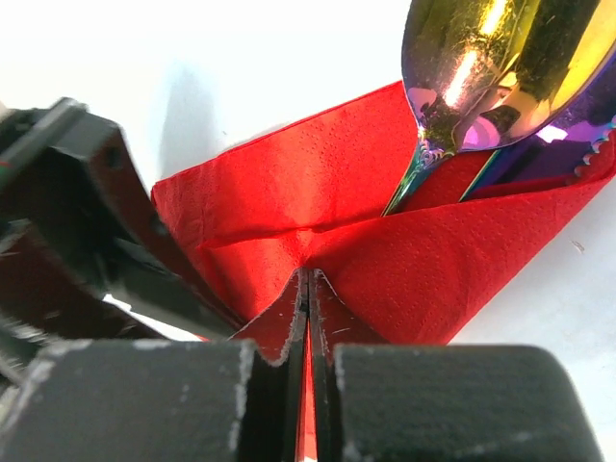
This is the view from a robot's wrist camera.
How far from the camera would you say point column 103, row 307 is? Answer in millimetres. Answer: 129 millimeters.
Which has the lower depth value, point column 323, row 328 or point column 343, row 124? Answer: Point column 323, row 328.
How far is point column 343, row 124 located from point column 272, row 321? Answer in millimetres. Answer: 68 millimeters.
how far is it point column 109, row 323 to point column 323, row 328
Answer in millimetres. Answer: 86 millimeters.
Check: point column 284, row 69 nearer than 200 millimeters to camera? Answer: Yep.
